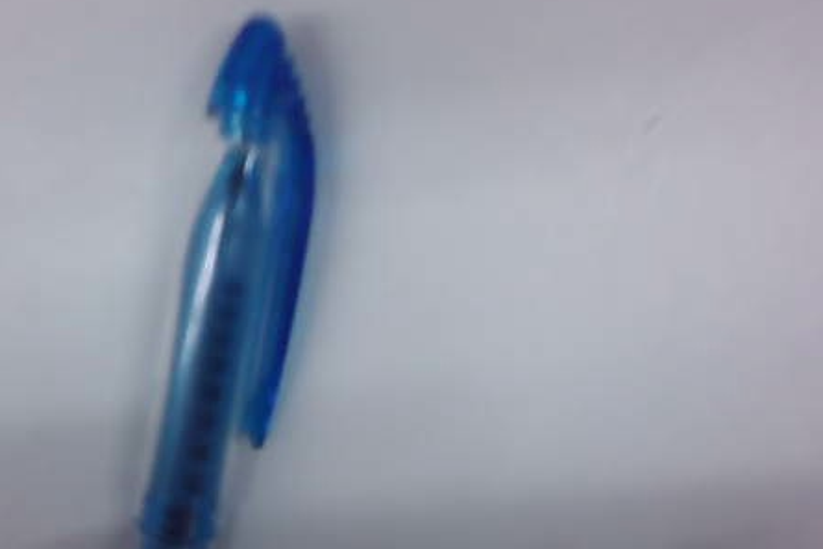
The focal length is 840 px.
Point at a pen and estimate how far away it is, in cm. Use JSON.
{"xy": [193, 509], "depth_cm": 12.1}
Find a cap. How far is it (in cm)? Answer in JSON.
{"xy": [256, 213], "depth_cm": 11.0}
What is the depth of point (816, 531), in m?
0.12
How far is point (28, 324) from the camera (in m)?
0.13
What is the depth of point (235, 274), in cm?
11.2
